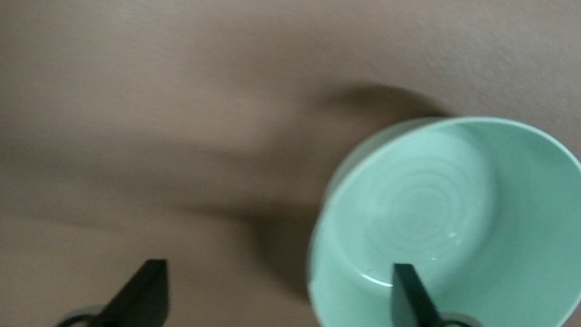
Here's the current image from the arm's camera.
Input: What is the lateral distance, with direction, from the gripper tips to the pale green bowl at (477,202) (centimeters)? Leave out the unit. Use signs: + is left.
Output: -9.6
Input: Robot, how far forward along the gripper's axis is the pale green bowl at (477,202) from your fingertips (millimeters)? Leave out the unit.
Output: 49
